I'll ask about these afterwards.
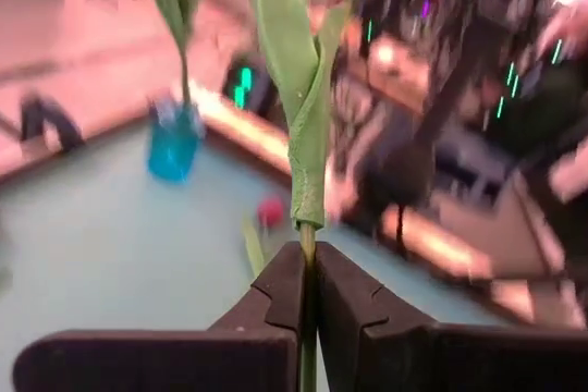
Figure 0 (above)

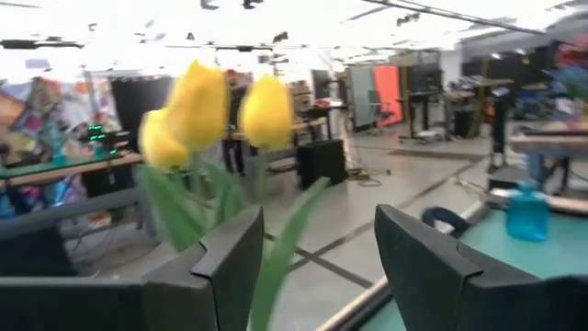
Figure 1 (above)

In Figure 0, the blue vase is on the left.
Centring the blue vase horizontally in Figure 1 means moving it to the left.
